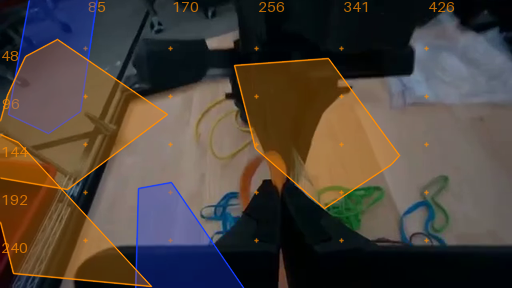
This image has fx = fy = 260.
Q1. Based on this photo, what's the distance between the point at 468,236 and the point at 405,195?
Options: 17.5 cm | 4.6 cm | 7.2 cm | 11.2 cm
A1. 7.2 cm

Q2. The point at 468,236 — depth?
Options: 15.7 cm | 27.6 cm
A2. 27.6 cm

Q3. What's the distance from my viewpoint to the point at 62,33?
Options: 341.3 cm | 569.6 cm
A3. 341.3 cm

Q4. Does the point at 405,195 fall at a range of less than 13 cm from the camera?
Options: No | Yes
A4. No

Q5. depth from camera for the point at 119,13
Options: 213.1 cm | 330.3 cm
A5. 330.3 cm

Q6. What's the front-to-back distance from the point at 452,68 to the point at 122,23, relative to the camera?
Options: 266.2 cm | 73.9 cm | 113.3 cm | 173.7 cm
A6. 266.2 cm

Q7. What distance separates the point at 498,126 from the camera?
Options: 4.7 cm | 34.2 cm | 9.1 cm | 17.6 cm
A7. 34.2 cm

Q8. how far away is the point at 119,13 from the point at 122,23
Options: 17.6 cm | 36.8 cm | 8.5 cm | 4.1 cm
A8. 36.8 cm

